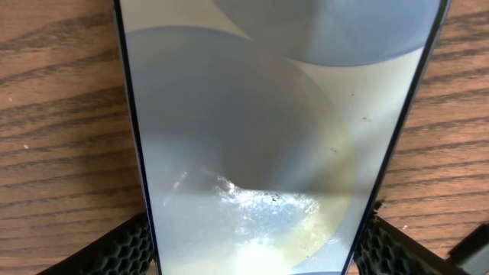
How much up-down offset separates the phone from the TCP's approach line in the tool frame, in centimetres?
5.7 cm up
